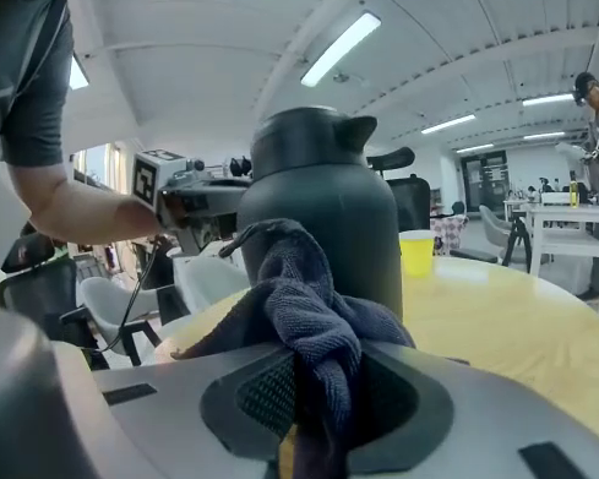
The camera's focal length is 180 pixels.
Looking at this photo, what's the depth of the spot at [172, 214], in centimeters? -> Around 22.2 cm.
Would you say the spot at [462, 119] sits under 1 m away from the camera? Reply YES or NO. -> NO.
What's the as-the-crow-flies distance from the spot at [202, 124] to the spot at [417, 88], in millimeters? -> I get 3732 mm.
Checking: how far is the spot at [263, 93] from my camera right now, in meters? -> Close to 2.410 m.
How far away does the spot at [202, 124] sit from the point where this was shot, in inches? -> Maybe 117.1 in.
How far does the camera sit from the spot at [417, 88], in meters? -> Approximately 2.126 m.
